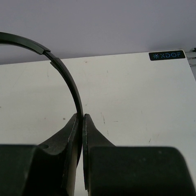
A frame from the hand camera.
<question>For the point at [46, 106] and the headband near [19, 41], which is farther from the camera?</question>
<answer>the point at [46, 106]</answer>
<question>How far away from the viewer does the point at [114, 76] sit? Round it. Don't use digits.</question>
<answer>fifty centimetres</answer>
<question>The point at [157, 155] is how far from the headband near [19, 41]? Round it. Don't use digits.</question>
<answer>eleven centimetres</answer>
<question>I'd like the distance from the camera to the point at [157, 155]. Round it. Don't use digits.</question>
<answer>three centimetres</answer>
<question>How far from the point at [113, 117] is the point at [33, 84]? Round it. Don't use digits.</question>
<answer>twenty-seven centimetres</answer>
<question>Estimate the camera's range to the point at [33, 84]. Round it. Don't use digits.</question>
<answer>fifty centimetres</answer>
